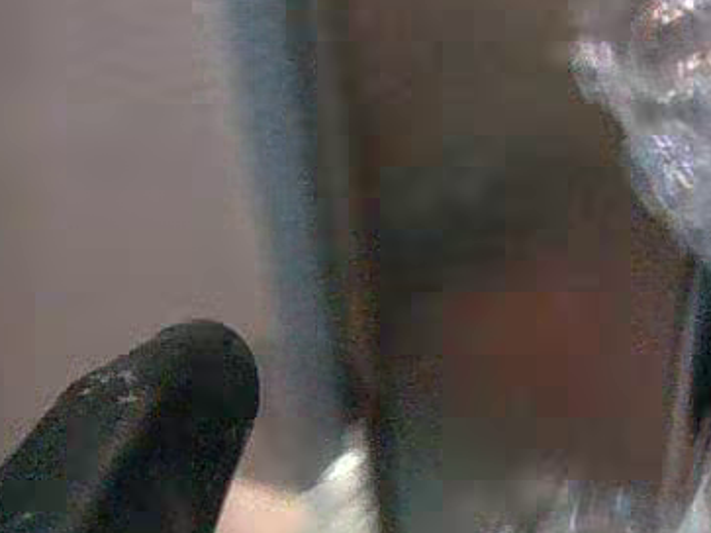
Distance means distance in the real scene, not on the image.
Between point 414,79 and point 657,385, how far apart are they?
45 millimetres

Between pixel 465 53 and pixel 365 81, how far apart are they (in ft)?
0.049

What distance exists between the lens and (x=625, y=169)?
3.10 inches

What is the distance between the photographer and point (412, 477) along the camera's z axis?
0.116 m

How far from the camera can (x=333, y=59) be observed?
3.82 inches

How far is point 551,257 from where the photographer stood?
89mm

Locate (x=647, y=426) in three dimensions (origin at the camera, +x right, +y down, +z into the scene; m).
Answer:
(0.036, 0.020, 0.094)

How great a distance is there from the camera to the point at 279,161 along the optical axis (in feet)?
0.355

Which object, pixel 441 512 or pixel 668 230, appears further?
pixel 441 512

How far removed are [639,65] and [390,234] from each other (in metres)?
0.038

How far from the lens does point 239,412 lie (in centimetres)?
10.0

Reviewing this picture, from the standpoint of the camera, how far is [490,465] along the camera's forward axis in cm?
10.8

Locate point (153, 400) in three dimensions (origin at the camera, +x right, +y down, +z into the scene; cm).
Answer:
(-1.8, 1.3, 7.6)

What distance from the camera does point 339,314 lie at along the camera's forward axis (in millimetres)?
114

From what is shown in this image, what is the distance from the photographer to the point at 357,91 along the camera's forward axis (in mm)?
97

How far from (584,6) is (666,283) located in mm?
30

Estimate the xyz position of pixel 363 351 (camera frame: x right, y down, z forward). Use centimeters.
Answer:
(0.1, 1.2, 11.3)

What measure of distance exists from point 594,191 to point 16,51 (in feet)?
0.288

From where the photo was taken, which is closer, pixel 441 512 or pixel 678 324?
pixel 678 324

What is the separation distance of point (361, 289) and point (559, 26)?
4.5 centimetres

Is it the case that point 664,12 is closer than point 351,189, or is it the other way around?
point 664,12
